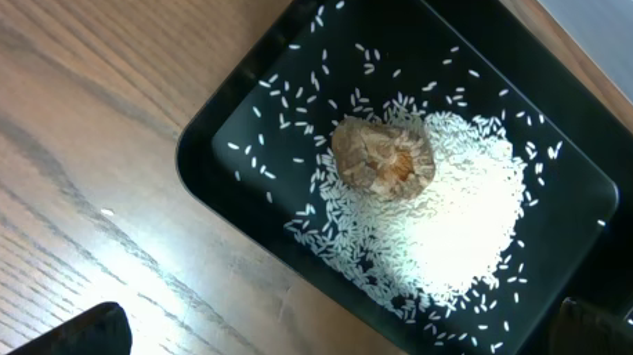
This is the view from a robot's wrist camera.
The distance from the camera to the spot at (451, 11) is 27.4 cm.
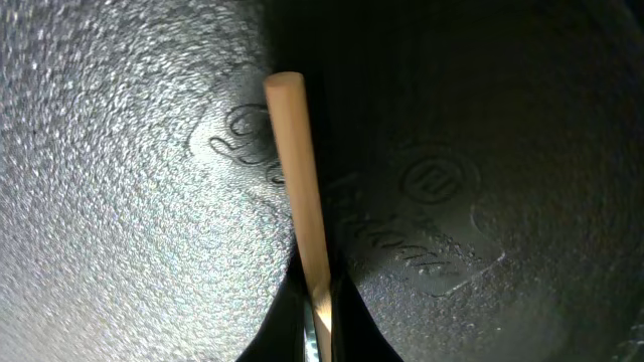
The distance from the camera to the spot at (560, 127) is 6.9 cm.
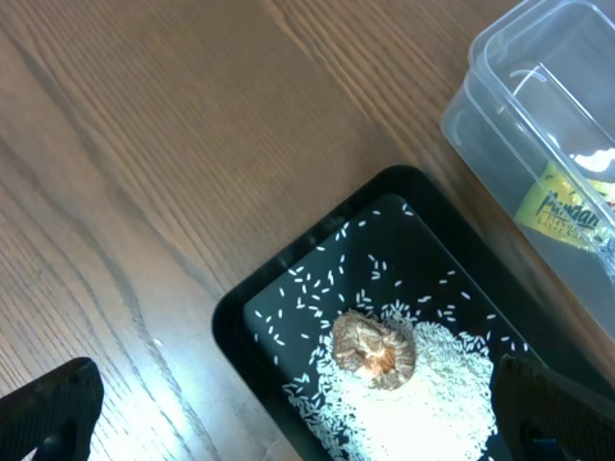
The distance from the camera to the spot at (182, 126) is 34.5 cm.
